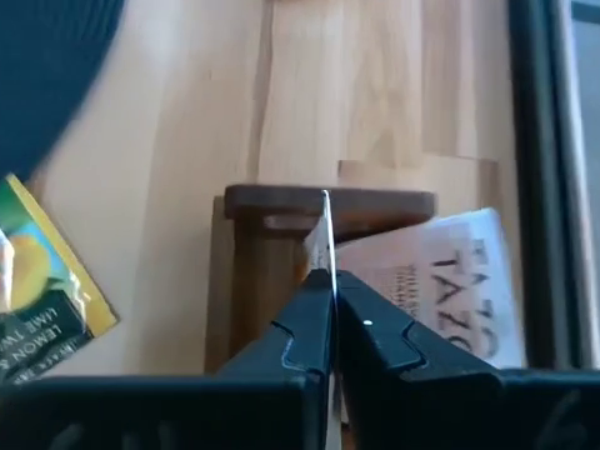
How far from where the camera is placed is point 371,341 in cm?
7.0

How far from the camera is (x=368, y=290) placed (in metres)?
0.092

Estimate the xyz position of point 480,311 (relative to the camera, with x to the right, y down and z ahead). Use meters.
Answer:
(0.052, 0.025, 0.116)

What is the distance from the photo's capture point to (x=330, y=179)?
0.198 metres

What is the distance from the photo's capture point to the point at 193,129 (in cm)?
19.2

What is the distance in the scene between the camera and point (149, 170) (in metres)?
0.186

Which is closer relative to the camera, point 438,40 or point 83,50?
point 83,50

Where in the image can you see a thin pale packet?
(325, 231)

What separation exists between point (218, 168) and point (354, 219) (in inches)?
3.34

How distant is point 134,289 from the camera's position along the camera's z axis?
0.175 metres

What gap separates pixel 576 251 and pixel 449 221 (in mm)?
110

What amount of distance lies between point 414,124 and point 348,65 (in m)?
0.046

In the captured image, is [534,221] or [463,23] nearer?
[534,221]

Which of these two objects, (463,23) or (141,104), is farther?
(463,23)

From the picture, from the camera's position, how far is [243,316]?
17.9 cm

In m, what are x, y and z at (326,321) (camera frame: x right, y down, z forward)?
(0.005, 0.018, 0.076)

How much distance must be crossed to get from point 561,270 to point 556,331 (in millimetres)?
28

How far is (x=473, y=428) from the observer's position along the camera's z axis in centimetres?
4.1

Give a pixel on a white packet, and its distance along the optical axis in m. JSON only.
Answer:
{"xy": [453, 280], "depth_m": 0.121}
